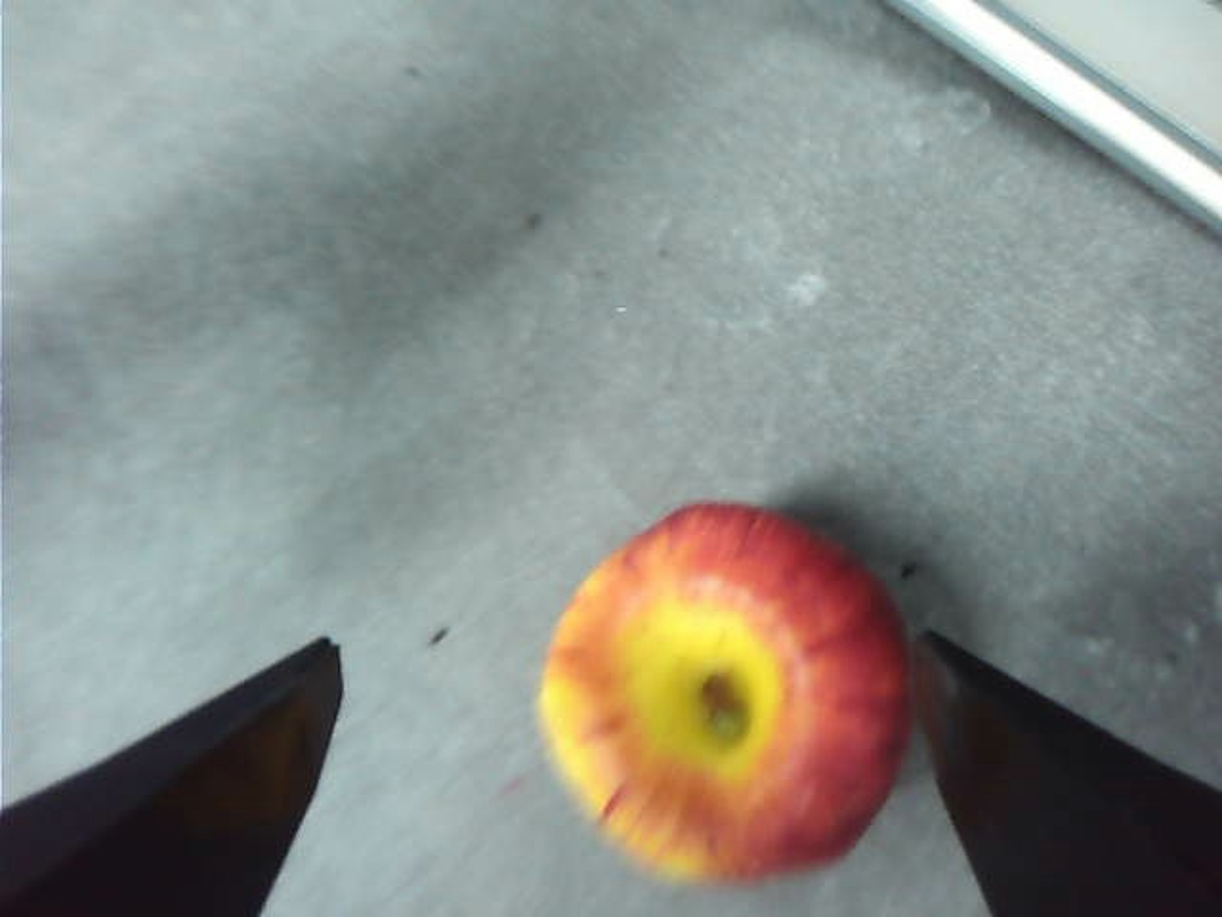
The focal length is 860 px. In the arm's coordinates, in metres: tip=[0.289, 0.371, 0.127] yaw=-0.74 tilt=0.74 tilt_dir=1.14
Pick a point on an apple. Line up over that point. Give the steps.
Apple: pixel (722, 696)
Where the gripper would land: (680, 680)
Offset right in the picture: about 0.007 m
Offset up in the picture: about -0.003 m
Picture right, in the arm's axes = (cos(yaw), sin(yaw)) = (cos(-0.74), sin(-0.74)) = (0.738, -0.674)
Picture up, in the arm's axes = (-sin(yaw), cos(yaw)) = (0.674, 0.738)
Move = offset right * picture right + offset up * picture up = 0.007 * (0.738, -0.674) + (-0.003) * (0.674, 0.738) = (0.003, -0.007) m
New position = tip + move = (0.289, 0.371) + (0.003, -0.007) = (0.292, 0.364) m
Distance to move = sqrt(0.003^2 + (-0.007)^2) = 0.008 m
Lined up to begin with (within 0.02 m)? 0.008 < 0.02, so yes
